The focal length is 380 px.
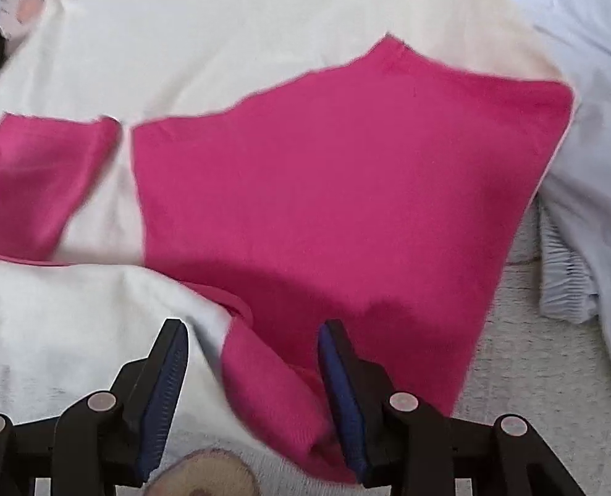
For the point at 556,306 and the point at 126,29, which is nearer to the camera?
the point at 556,306

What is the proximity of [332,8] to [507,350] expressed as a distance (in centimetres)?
26.3

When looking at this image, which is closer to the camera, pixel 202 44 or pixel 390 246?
pixel 390 246

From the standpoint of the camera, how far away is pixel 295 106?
0.210 m

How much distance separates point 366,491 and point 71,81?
382mm

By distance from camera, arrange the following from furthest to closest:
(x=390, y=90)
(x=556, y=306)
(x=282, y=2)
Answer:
(x=282, y=2) → (x=390, y=90) → (x=556, y=306)

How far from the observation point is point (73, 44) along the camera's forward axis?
1.047 ft

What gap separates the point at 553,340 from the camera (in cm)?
13.9

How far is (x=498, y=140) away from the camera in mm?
158

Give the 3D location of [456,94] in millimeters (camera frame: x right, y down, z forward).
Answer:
(83, -79, 181)

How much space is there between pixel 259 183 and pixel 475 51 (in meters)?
0.142

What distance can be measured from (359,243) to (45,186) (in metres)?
0.217

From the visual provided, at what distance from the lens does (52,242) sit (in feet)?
0.670

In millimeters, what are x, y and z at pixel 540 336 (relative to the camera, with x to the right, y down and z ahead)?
(103, 39, 141)

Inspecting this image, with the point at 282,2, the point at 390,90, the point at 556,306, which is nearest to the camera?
the point at 556,306

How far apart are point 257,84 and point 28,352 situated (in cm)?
20.9

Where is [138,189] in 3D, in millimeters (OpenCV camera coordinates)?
(-96, -33, 204)

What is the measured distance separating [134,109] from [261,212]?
14.4 cm

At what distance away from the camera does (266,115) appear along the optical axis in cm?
21.1

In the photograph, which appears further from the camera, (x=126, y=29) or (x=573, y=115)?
(x=126, y=29)

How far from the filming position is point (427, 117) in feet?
0.603

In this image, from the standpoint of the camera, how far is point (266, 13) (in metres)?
0.268

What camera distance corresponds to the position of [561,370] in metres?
0.133
